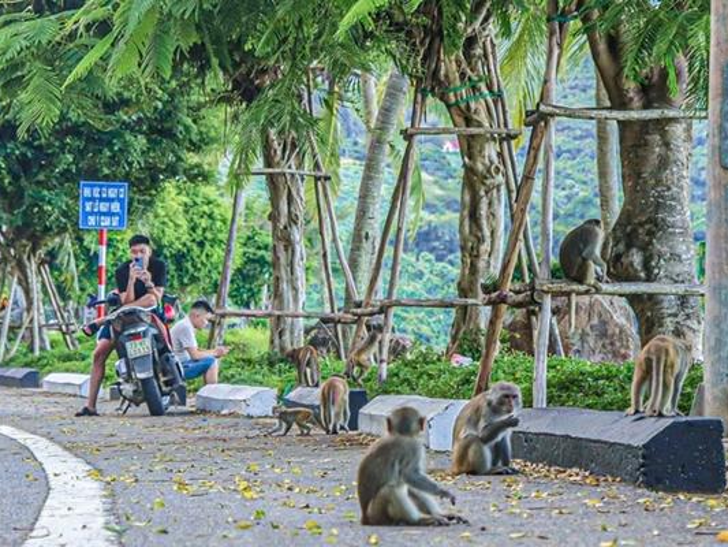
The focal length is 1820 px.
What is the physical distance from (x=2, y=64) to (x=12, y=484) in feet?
13.6

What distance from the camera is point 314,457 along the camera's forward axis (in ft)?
40.7

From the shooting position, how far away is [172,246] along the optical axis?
177ft

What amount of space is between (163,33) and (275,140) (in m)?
10.7

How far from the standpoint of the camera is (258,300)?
63.2 m

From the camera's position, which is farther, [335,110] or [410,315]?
[410,315]

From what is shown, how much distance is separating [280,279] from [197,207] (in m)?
32.7

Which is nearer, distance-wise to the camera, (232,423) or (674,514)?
(674,514)

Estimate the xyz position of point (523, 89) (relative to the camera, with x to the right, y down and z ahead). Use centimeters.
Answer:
(241, -277, 2744)

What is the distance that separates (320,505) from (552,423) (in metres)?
2.86

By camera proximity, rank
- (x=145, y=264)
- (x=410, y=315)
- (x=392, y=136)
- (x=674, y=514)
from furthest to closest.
1. (x=410, y=315)
2. (x=392, y=136)
3. (x=145, y=264)
4. (x=674, y=514)

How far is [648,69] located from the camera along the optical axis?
45.3ft

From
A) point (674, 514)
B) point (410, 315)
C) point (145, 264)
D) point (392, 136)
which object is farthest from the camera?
point (410, 315)

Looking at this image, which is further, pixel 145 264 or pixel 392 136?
pixel 392 136

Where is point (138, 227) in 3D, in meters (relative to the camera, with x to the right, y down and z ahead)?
(-4.34, -0.88, 35.06)

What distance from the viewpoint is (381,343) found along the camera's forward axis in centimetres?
1675

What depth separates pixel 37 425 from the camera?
16709 mm

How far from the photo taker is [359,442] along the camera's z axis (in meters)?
13.9

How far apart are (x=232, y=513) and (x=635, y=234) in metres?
7.46

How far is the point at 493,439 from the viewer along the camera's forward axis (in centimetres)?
1053

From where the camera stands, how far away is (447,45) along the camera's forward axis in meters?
16.7

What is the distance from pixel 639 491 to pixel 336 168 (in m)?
22.5

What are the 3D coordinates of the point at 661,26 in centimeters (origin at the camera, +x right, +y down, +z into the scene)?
(190, -157, 1160)
